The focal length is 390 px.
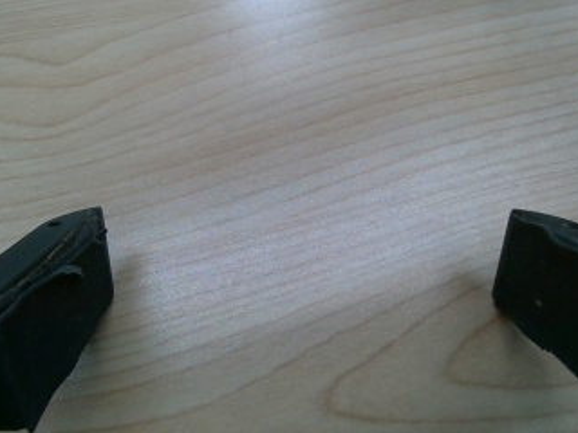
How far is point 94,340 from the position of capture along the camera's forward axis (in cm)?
8.9

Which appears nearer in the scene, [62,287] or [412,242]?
[62,287]

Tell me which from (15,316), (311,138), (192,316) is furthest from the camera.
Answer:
(311,138)

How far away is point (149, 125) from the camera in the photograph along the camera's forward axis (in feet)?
0.374

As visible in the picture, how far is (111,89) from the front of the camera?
119 mm

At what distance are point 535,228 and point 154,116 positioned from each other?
10.0cm

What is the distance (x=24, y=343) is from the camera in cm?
5.7

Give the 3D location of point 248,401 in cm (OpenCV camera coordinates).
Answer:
(-0.9, 4.1, 8.6)

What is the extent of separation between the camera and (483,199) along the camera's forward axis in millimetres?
110

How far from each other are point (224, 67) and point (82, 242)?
0.252 feet

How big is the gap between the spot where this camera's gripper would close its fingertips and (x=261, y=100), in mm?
40

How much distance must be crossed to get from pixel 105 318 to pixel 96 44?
0.301ft

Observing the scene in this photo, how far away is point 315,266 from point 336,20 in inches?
3.46

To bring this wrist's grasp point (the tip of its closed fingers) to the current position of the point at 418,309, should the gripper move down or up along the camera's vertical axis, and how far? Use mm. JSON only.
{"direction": "down", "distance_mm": 20}

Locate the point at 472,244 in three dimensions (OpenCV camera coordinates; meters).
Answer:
(0.047, 0.007, 0.104)

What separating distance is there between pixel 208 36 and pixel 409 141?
7.4cm

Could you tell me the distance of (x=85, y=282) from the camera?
0.239 feet

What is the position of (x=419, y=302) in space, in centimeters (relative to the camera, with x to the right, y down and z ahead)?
(3.2, 2.1, 9.7)

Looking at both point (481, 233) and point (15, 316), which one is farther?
point (481, 233)

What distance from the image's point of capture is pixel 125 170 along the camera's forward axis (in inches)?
4.23

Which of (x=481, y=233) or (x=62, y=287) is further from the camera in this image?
(x=481, y=233)

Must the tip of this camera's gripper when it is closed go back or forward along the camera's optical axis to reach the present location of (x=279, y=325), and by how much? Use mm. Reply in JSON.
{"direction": "back", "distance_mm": 19}

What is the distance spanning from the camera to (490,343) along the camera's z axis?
0.094 metres

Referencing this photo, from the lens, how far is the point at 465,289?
99mm

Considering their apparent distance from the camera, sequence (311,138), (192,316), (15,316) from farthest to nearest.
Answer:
1. (311,138)
2. (192,316)
3. (15,316)

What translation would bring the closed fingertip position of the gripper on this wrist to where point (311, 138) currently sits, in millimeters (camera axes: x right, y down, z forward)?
(4, -25, 3)

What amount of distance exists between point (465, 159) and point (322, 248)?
0.163 feet
